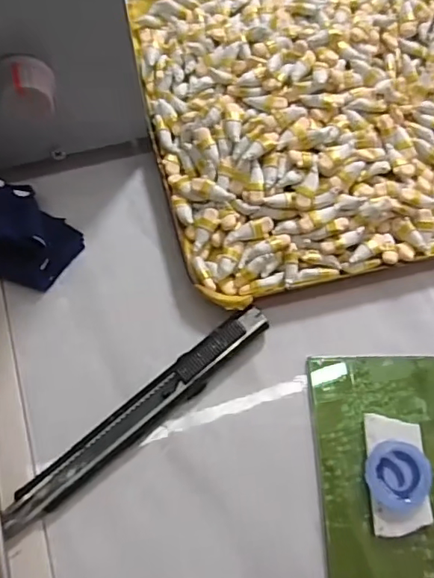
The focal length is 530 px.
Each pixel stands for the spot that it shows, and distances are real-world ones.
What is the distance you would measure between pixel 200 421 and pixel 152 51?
0.647 feet

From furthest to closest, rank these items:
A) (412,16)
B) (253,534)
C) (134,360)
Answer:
(412,16)
(134,360)
(253,534)

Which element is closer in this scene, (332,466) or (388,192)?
(332,466)

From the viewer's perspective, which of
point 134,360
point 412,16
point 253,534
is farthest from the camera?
point 412,16

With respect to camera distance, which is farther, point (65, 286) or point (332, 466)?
point (65, 286)

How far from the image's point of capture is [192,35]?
0.945 ft

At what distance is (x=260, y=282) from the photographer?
0.25 meters

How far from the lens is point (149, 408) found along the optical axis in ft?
0.77

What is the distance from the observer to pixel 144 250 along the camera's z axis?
0.873ft

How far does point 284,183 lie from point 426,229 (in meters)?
0.07

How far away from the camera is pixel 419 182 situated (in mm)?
254

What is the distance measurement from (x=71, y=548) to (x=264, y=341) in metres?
0.11

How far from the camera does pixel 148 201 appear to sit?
27.6 cm

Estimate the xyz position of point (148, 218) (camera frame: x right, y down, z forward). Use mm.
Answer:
(-34, -36, 272)

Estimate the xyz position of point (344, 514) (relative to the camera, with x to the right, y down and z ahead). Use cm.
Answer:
(5.3, 9.3, 21.9)

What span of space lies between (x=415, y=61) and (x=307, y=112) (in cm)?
8.2

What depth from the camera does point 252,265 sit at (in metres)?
0.25

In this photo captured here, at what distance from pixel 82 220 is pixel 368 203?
0.14 metres

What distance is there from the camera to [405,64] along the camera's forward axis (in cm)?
27.8

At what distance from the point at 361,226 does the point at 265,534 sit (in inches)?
5.58

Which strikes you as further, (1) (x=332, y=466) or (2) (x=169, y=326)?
(2) (x=169, y=326)

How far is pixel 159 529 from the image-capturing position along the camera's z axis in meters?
0.22

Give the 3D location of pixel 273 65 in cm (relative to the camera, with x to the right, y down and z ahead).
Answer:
(2.8, -11.2, 25.8)
